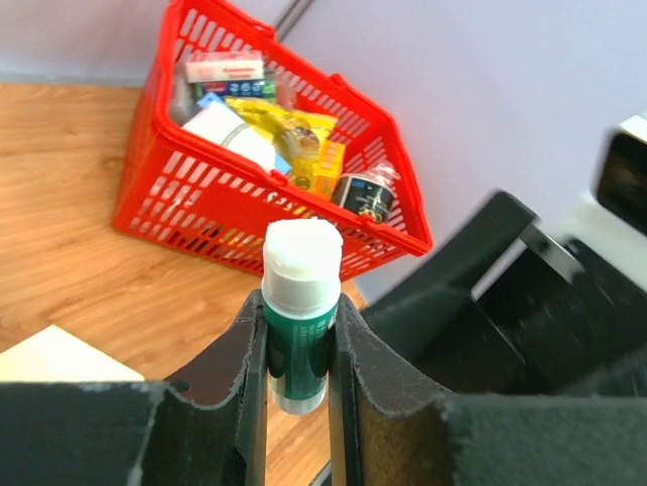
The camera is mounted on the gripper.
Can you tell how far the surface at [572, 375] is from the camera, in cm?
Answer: roughly 17.9 centimeters
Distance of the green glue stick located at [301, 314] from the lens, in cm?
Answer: roughly 10.8 centimeters
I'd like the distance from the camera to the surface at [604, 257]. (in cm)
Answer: roughly 18.8 centimeters
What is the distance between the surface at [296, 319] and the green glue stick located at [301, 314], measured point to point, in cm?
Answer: roughly 0.2 centimeters
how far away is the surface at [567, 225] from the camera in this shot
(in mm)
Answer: roughly 203 millimeters
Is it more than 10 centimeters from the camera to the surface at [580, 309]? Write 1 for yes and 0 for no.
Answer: 1
